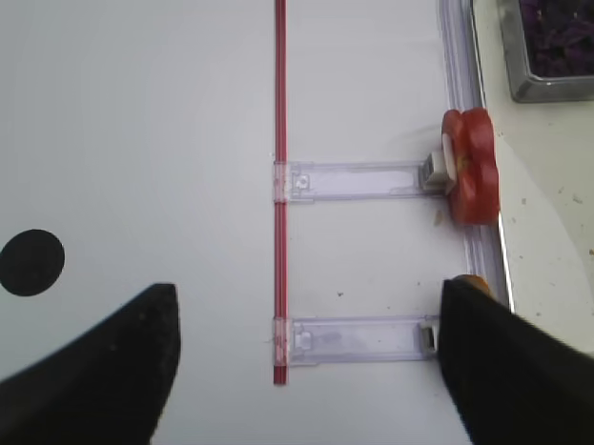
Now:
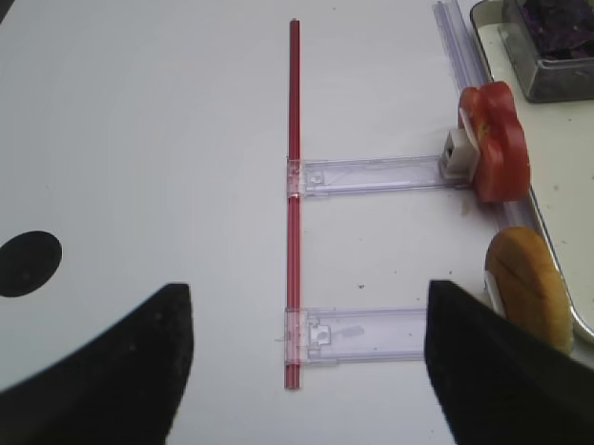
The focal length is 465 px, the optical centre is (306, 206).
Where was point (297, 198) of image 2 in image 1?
[284, 203]
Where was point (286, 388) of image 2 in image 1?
[274, 384]
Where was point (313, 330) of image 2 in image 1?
[297, 336]
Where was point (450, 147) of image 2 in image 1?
[430, 164]
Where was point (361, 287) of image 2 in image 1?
[341, 294]
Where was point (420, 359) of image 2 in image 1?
[387, 363]
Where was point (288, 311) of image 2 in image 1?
[275, 319]
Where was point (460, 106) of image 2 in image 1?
[444, 129]
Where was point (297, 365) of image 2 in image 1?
[283, 366]
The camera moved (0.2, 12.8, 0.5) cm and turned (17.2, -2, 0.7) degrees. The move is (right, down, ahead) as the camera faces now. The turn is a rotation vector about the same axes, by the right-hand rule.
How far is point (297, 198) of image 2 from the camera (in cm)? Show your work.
In image 1: (284, 203)
Lens distortion: small
With the camera's turn undone = (284, 203) rotated by (-17.2, 2, -0.7) degrees = (301, 347)
Disparity in y = 347 - 198 = 149 px
Pixels from centre = 347 - 206 = 141 px
Depth = (focal length * move down - pixels from centre * move ahead) / disparity = (465 * 12.8 - 141 * 0.5) / 149 = (5952 - 70.5) / 149 = 5881.5 / 149 = 39.5 cm
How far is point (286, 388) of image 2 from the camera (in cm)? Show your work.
In image 1: (274, 384)
Lens distortion: small
With the camera's turn undone = (274, 384) rotated by (-17.2, 2, -0.7) degrees = (289, 571)
Disparity in y = 571 - 388 = 183 px
Pixels from centre = 571 - 206 = 365 px
Depth = (focal length * move down - pixels from centre * move ahead) / disparity = (465 * 12.8 - 365 * 0.5) / 183 = (5952 - 182.5) / 183 = 5769.5 / 183 = 31.5 cm
